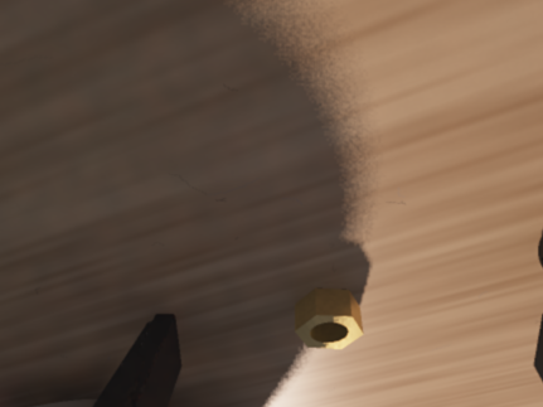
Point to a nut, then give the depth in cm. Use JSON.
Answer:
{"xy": [328, 310], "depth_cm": 13.2}

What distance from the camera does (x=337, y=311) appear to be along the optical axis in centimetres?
13.1

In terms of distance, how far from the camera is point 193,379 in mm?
174

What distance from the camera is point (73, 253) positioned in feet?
0.421

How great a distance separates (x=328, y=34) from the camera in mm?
85

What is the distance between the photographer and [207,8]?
82mm

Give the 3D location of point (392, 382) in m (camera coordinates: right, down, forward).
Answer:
(0.042, 0.061, 0.174)

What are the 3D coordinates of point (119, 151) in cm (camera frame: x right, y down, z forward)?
(-3.1, -1.1, 10.5)

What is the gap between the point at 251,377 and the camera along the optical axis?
0.172m

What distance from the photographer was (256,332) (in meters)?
0.153

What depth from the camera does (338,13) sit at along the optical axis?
0.268ft
